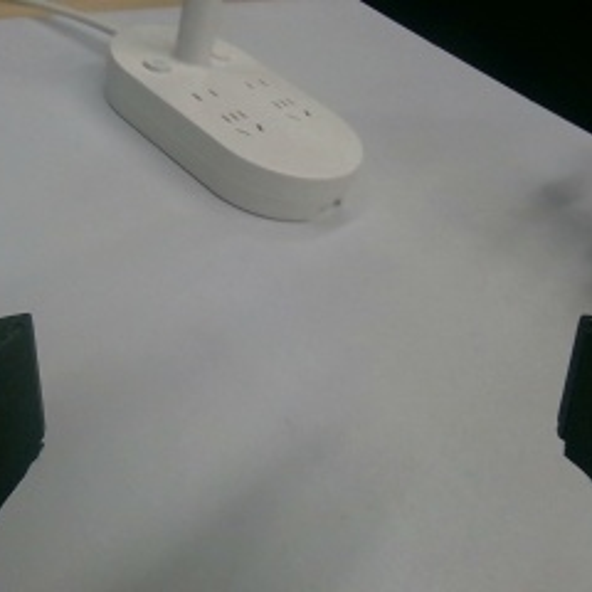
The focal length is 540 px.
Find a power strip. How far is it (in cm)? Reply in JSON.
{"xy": [272, 151], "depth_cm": 28.6}
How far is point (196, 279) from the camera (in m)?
0.249
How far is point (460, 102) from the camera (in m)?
0.491
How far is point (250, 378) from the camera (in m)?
0.220
